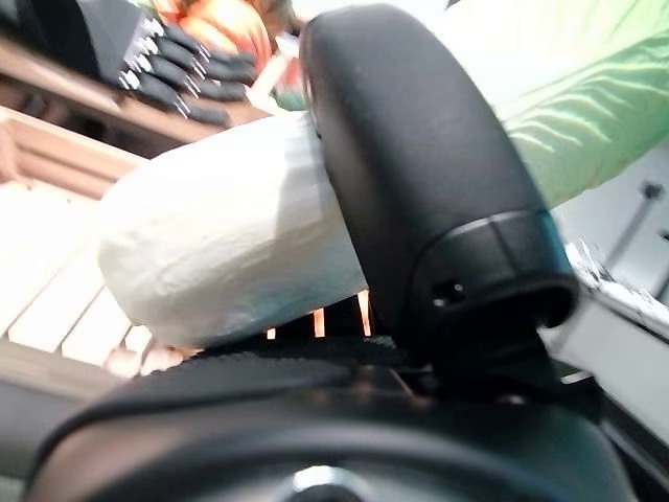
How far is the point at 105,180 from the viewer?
0.62 m

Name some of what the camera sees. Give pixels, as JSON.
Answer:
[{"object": "white stem", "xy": [220, 252]}]

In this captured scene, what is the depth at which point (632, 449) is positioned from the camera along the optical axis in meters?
1.12
